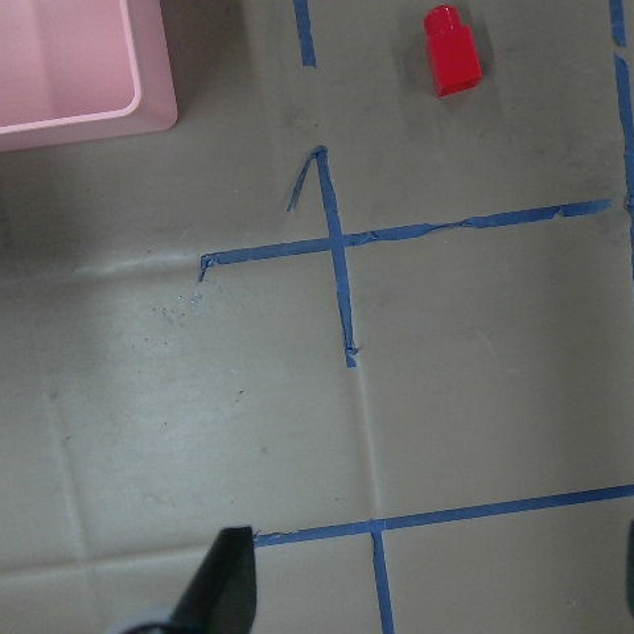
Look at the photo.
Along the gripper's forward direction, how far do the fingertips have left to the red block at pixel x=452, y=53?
302 millimetres.

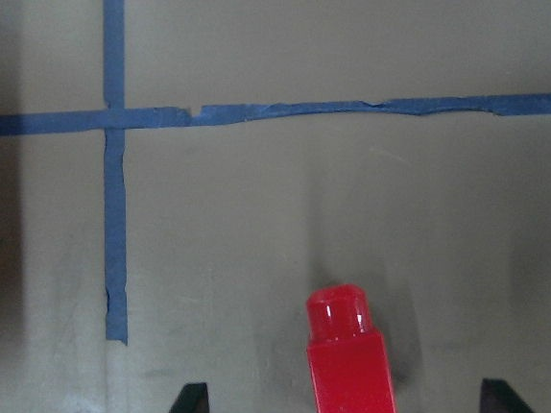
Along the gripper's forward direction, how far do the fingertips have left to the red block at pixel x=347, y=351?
19 millimetres.

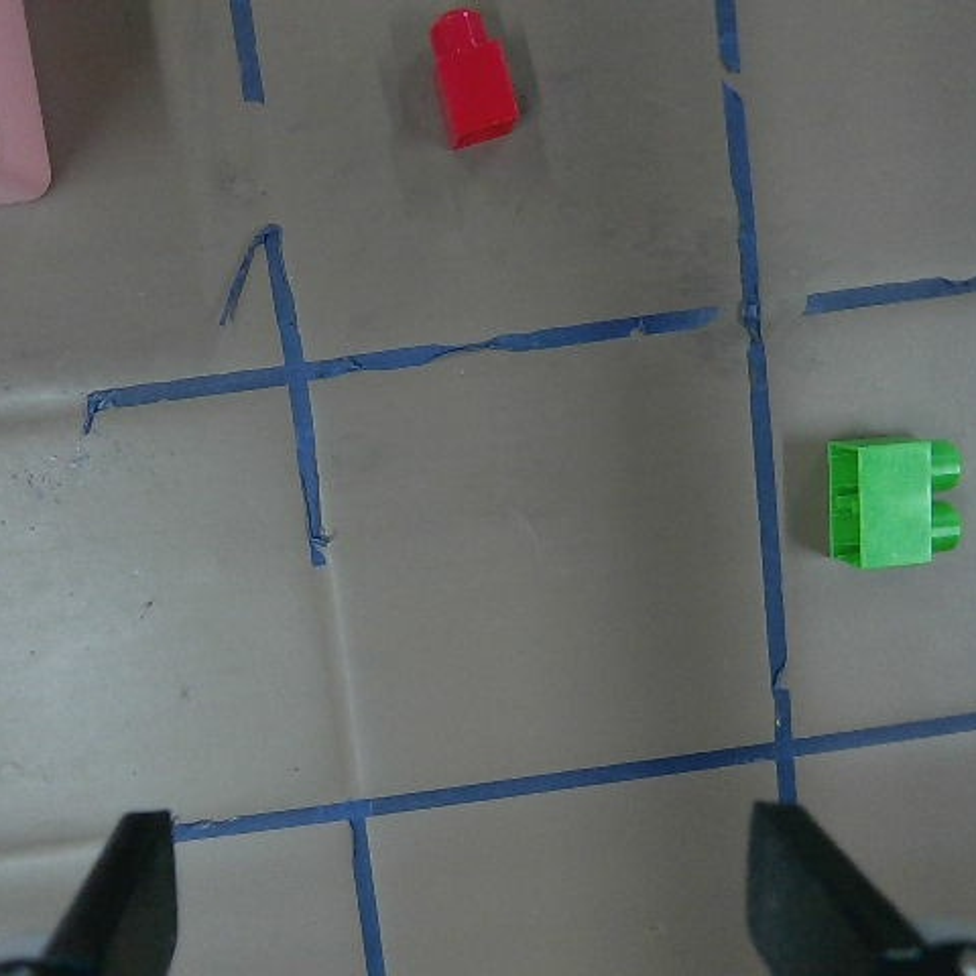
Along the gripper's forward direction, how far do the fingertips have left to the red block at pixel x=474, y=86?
302 millimetres.

